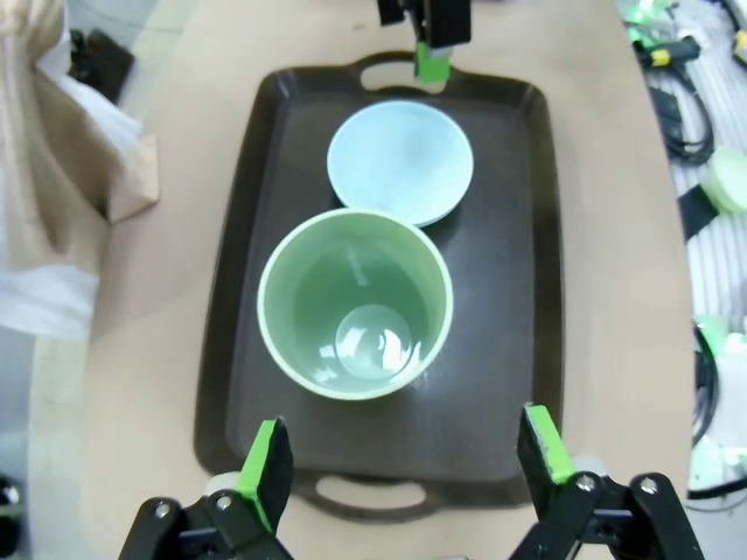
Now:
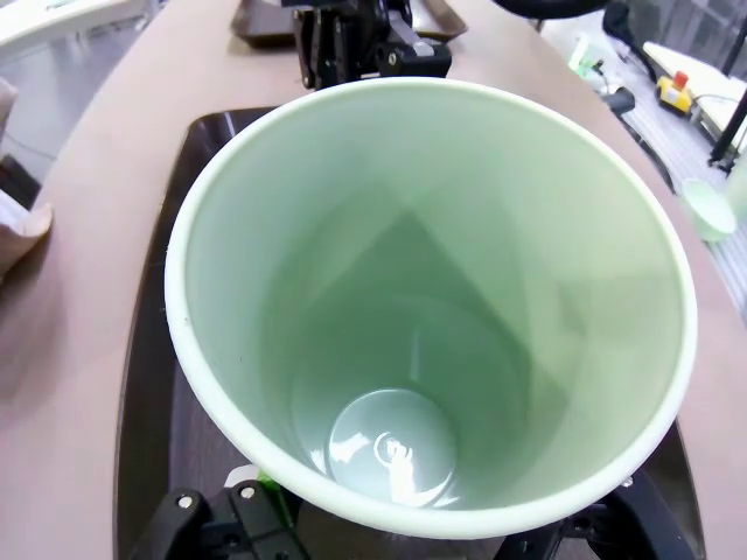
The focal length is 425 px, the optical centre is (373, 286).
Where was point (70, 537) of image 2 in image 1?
[169, 369]
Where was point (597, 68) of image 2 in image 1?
[669, 10]
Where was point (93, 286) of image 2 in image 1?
[191, 203]
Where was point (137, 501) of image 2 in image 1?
[215, 347]
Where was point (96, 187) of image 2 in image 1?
[189, 121]
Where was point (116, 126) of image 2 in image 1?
[202, 63]
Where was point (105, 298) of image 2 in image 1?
[200, 213]
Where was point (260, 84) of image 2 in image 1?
[323, 28]
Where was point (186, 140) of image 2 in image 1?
[258, 94]
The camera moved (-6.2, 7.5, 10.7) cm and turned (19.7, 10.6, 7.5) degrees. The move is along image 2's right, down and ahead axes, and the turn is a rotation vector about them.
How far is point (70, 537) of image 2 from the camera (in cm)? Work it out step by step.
In image 1: (169, 369)
Lens distortion: too large to triangulate
Depth ≈ 15.4 cm
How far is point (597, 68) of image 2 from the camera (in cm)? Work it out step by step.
In image 1: (669, 10)
Lens distortion: too large to triangulate
Depth ≈ 72.6 cm
